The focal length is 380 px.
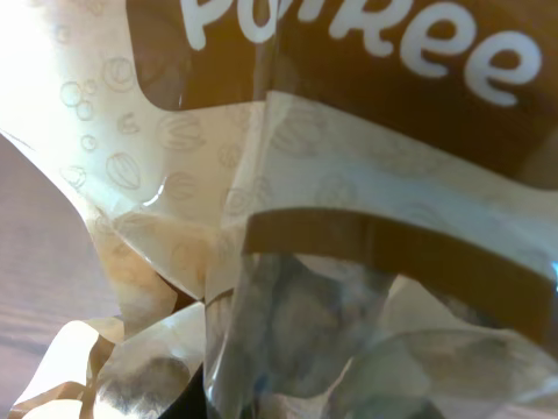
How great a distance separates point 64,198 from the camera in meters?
0.279

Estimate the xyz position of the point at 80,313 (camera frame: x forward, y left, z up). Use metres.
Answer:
(0.284, 0.151, -0.079)

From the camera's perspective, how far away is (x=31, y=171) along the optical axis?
0.908 ft

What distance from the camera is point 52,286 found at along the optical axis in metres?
0.281

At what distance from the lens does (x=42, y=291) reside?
281 mm

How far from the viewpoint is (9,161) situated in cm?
27.6

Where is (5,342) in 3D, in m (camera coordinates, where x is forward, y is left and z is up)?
(0.282, 0.209, -0.101)

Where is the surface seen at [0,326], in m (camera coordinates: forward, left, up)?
(0.281, 0.212, -0.089)

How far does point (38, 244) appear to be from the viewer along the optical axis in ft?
0.917

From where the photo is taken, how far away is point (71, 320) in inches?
11.16

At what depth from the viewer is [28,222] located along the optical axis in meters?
0.278

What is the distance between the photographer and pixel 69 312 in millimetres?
283
